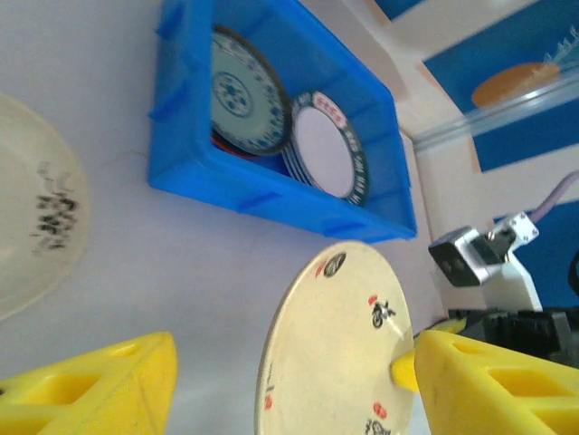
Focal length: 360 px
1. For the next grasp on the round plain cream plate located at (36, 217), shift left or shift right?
Left, as far as I can tell.
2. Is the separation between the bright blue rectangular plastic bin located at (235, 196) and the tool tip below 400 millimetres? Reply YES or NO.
YES
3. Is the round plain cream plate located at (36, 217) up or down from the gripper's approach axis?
To aim directly at the round plain cream plate located at (36, 217), the end effector must shift, in its own frame, down.
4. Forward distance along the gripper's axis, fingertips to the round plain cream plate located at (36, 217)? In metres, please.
About 0.14 metres along the axis.
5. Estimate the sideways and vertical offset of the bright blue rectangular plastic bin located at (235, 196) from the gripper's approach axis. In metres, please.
The gripper should go 0.05 metres left and 0.05 metres down.
